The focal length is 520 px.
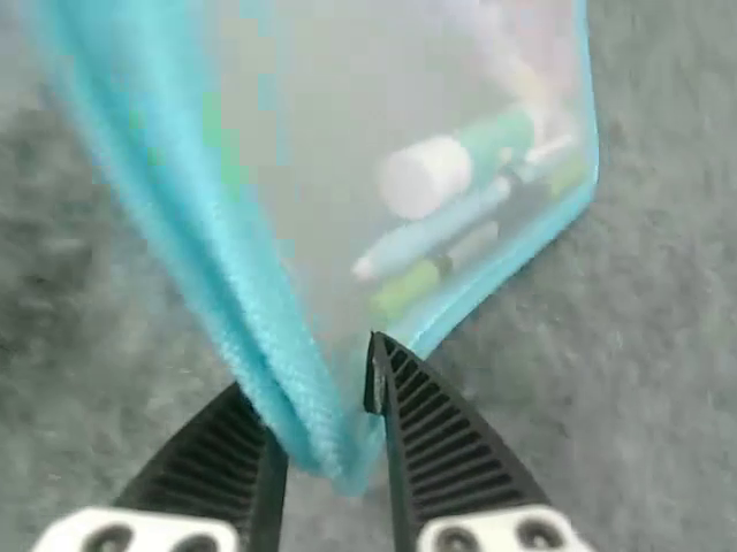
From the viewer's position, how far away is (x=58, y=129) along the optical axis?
181mm

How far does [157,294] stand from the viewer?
185 mm

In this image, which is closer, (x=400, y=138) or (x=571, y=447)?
(x=400, y=138)

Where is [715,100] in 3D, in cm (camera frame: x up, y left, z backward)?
(8.8, -16.8, -25.9)

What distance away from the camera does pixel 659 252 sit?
242 millimetres

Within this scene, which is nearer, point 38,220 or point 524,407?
point 38,220

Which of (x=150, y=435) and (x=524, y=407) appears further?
(x=524, y=407)

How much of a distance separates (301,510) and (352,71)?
0.513 feet

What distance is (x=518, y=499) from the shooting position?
8.4 centimetres

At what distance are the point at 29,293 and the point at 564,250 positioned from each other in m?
0.21

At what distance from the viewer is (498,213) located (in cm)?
20.3

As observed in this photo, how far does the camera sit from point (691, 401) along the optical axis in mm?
240

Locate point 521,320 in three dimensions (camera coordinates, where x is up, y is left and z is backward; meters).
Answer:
(-0.019, -0.060, -0.221)

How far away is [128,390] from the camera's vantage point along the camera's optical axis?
18.1 cm

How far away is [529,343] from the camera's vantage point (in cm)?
22.1

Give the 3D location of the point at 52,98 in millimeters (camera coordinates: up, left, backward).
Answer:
(62, 114, -181)

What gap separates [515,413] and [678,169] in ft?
0.47

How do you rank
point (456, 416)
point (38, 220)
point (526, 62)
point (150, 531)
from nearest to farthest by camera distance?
point (150, 531)
point (456, 416)
point (38, 220)
point (526, 62)

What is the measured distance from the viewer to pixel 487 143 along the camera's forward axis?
7.86 inches

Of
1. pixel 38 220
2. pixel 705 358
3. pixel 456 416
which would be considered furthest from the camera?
pixel 705 358

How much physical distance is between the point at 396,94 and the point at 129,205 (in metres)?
0.10

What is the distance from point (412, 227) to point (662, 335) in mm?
139

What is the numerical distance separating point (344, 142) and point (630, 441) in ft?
0.59
